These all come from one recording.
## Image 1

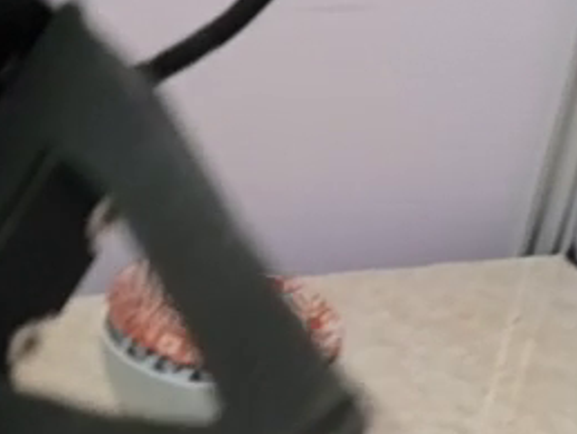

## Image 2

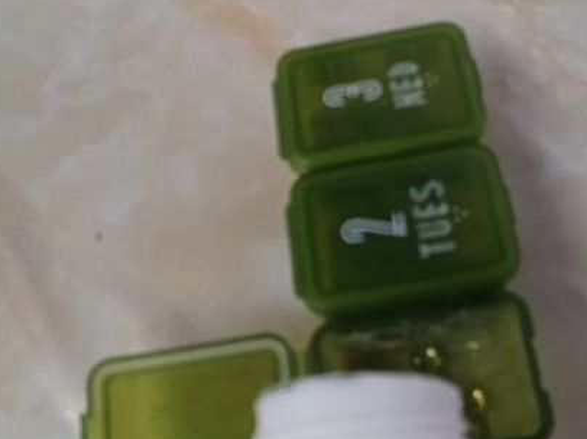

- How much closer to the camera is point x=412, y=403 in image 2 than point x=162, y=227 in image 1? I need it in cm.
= 5.3
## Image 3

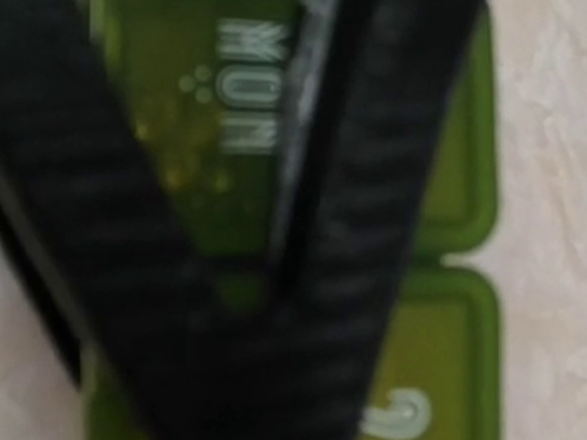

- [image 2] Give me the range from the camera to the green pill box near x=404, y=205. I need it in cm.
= 13.5
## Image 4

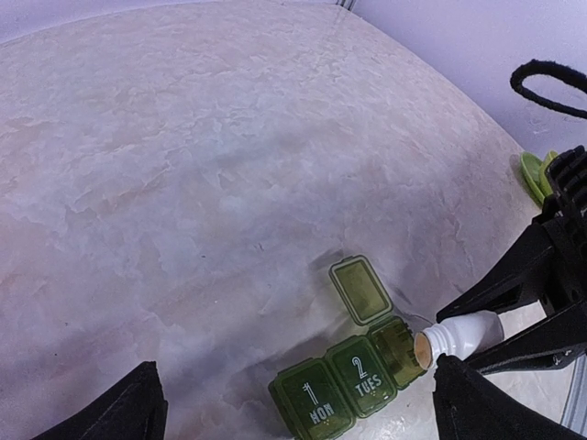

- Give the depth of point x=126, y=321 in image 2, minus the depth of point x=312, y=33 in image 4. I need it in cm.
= -28.9
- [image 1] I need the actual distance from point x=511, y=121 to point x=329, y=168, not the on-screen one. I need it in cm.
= 17.1
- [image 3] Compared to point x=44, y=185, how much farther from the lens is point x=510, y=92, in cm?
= 27.1
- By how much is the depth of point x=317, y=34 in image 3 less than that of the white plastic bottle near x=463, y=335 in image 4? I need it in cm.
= 7.5
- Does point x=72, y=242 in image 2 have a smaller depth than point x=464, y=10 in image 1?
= yes
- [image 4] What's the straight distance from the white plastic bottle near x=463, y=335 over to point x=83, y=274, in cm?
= 20.9
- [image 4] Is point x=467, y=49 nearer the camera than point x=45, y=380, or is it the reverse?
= point x=45, y=380
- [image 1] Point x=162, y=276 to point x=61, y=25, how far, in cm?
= 4.6
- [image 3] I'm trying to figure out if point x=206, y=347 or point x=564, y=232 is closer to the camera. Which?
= point x=206, y=347
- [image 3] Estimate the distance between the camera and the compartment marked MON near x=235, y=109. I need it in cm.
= 7.2
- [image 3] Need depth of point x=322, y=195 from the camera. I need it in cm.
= 6.5
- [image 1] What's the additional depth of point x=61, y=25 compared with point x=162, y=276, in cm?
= 2.7
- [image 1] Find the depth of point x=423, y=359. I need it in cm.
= 70.4
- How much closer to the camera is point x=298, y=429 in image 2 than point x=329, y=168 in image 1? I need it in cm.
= 74.8
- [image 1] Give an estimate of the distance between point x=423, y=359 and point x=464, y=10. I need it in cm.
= 27.6
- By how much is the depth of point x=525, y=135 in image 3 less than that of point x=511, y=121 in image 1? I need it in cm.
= 57.9
